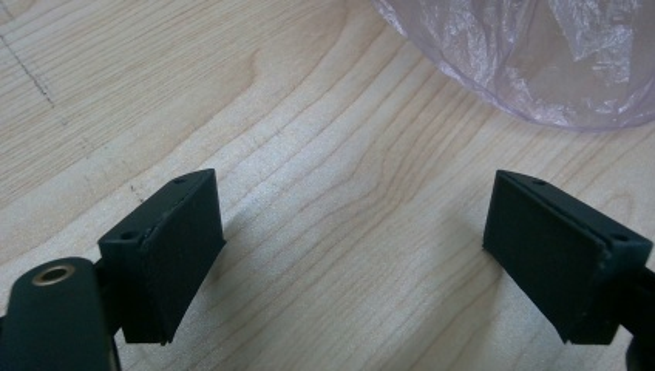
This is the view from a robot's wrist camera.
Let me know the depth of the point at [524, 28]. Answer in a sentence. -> The point at [524, 28] has a depth from the camera of 13.3cm.
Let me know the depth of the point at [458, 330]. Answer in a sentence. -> The point at [458, 330] has a depth from the camera of 9.1cm.
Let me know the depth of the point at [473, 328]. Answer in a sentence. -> The point at [473, 328] has a depth from the camera of 9.1cm.
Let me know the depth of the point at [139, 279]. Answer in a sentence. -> The point at [139, 279] has a depth from the camera of 6.1cm.
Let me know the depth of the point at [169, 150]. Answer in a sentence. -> The point at [169, 150] has a depth from the camera of 11.6cm.
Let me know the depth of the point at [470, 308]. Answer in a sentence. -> The point at [470, 308] has a depth from the camera of 9.4cm.
